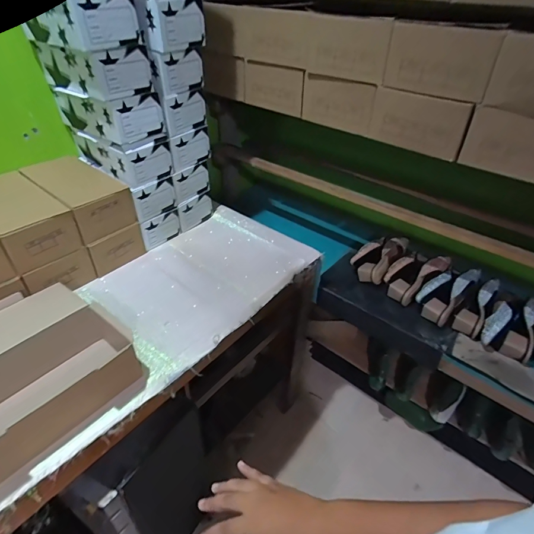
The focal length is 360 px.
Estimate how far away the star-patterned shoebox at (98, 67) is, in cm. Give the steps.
Endpoints: (40, 66), (151, 71)
Physical size: about 24.4 cm
Apparent size = sqrt((151 - 40)^2 + (71 - 66)^2) = 111 px
Distance from the camera = focal length * physical size / apparent size = 360 * 24.4 / 111 = 79.1 cm
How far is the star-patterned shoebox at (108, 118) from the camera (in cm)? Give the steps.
Endpoints: (61, 117), (163, 120)
Physical size: about 24.2 cm
Apparent size = sqrt((163 - 61)^2 + (120 - 117)^2) = 102 px
Distance from the camera = focal length * physical size / apparent size = 360 * 24.2 / 102 = 85.4 cm
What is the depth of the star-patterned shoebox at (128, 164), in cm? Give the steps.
Endpoints: (77, 147), (170, 152)
Physical size: about 23.7 cm
Apparent size = sqrt((170 - 77)^2 + (152 - 147)^2) = 93 px
Distance from the camera = focal length * physical size / apparent size = 360 * 23.7 / 93 = 91.7 cm
